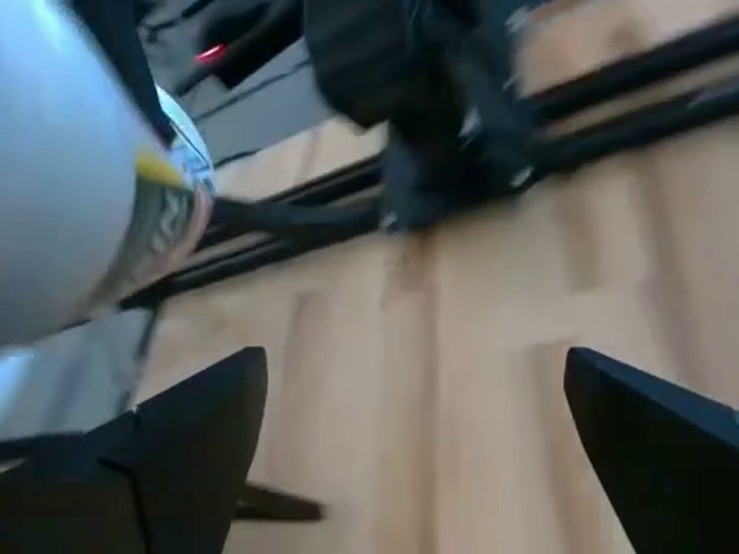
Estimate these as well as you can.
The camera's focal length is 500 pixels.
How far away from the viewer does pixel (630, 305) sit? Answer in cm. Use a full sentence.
The distance from the camera to pixel (630, 305) is 28.9 centimeters.
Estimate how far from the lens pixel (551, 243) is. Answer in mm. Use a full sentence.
The camera is separated from pixel (551, 243) by 339 millimeters.
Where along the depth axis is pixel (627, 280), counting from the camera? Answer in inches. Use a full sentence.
Pixel (627, 280) sits 11.7 inches from the camera.
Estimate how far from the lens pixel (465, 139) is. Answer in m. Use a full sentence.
The distance from the camera to pixel (465, 139) is 0.344 meters.
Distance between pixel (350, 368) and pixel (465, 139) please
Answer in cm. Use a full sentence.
Measured in 3D, the distance from pixel (350, 368) to pixel (465, 139) is 18.7 centimeters.
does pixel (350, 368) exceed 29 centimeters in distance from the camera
yep
